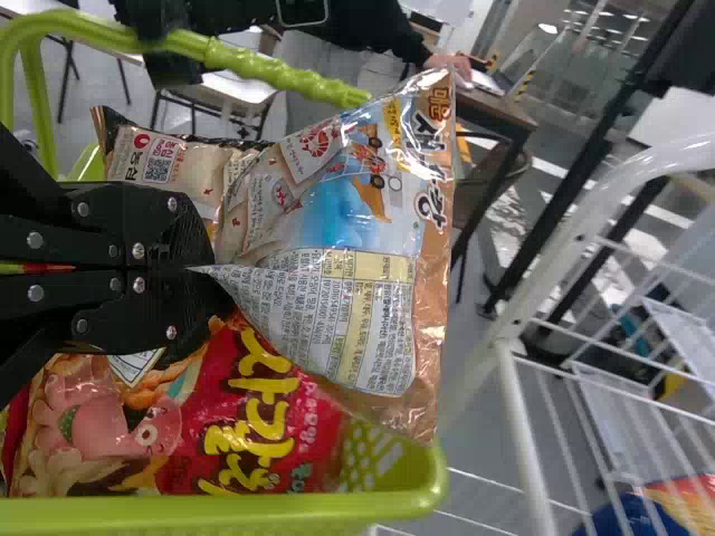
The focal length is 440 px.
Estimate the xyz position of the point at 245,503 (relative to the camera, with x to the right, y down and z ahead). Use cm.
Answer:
(-5.2, 10.7, 19.6)

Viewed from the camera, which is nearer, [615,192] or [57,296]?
[57,296]

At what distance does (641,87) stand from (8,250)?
1.855 m

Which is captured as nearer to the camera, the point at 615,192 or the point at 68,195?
the point at 68,195

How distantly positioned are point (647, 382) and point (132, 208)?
2.413 m

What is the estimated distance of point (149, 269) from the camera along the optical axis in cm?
13.3

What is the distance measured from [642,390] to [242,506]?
7.080ft

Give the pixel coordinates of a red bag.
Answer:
[268, 434]

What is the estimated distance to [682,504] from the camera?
31.0 cm

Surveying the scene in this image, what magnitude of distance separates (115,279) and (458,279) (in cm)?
216.6

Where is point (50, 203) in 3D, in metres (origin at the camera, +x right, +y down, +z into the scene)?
(-0.075, -0.015, 0.105)

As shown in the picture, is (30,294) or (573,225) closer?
(30,294)

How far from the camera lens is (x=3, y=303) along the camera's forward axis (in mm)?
89

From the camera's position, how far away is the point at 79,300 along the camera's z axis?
108 millimetres

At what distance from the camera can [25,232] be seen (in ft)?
0.313

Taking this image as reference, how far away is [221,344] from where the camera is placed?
24.8cm

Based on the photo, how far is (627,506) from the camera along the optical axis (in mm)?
325

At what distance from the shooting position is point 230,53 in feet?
0.789
